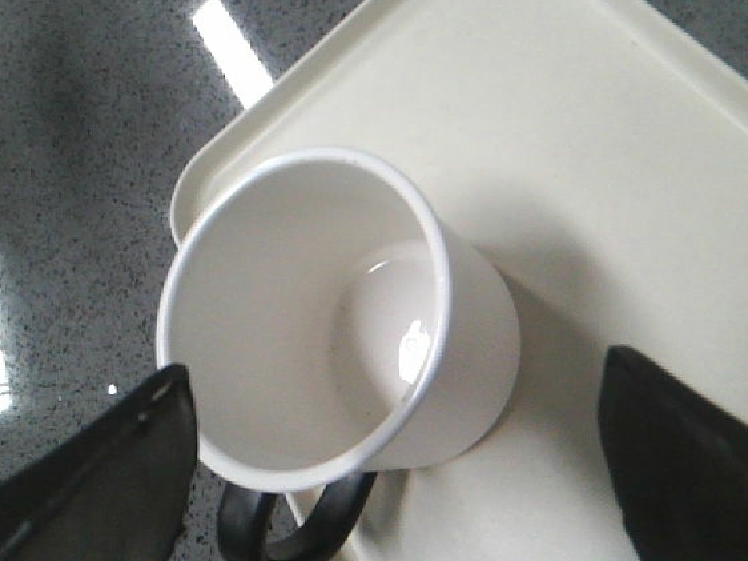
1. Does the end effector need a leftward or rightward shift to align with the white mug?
left
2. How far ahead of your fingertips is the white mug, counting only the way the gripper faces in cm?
13.5
